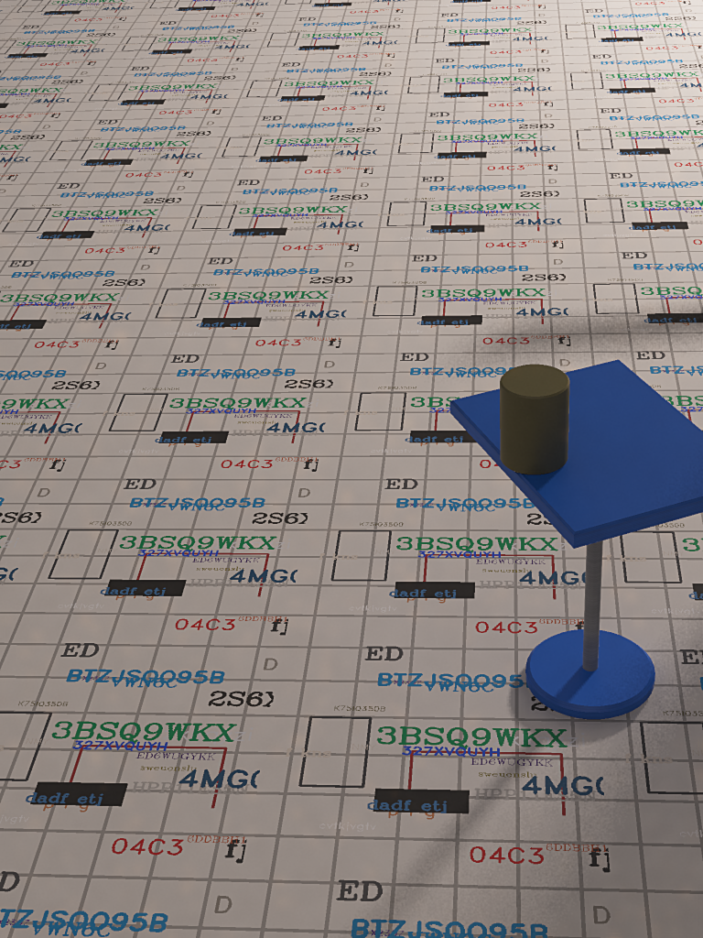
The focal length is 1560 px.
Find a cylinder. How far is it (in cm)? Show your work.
Pixel: (534, 419)
Edge pixels: (535, 365), (535, 474)
Size in the image = 474 - 365 = 109 px
Real size ≈ 4.5 cm
Distance = focal length · real size / size in the image = 1560 · 4.5 / 109 = 64.4 cm
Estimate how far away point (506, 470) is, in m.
0.655
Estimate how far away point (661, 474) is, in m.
0.638
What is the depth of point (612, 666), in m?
0.730
